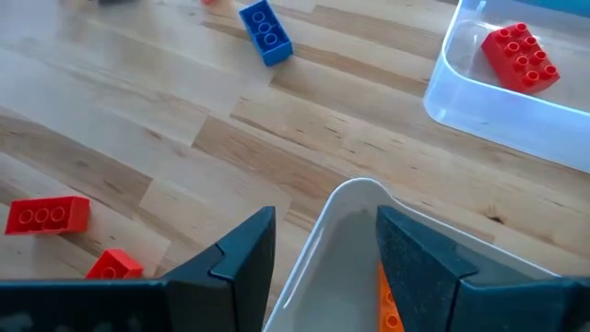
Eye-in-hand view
> Is the pixel column number of the red block at <525, 69> lower than that of the image's centre column?
no
> Sweeping your gaze from the left side of the picture, which of the blue block at <267, 33> or the red block at <525, 69> would you notice earlier?
the blue block
